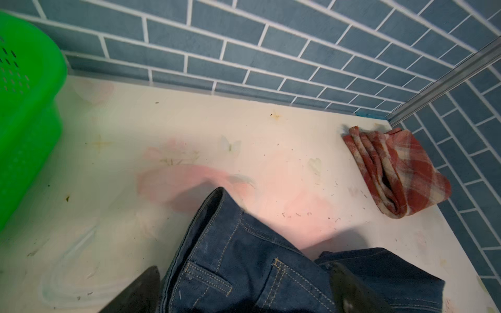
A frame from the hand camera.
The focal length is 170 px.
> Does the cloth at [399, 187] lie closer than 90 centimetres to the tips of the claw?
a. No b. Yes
b
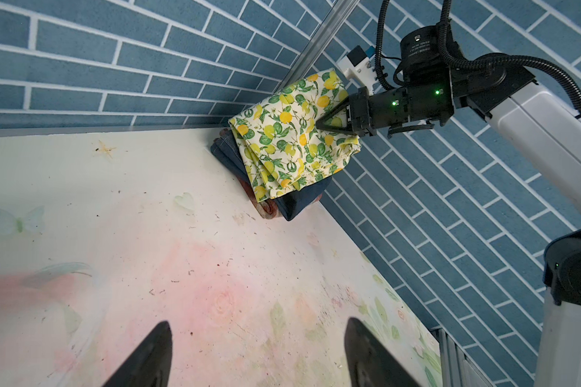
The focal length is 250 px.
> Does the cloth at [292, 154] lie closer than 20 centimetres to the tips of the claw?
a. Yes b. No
b
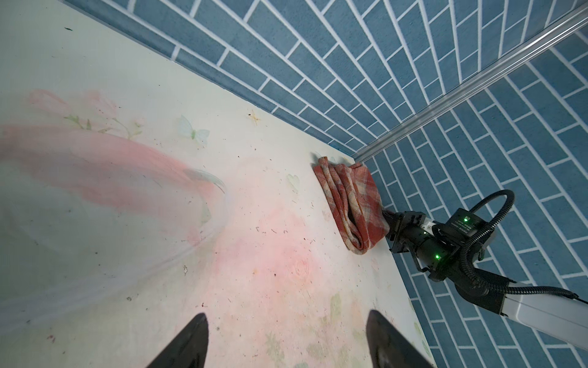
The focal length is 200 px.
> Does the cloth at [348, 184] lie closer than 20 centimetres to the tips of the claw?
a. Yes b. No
b
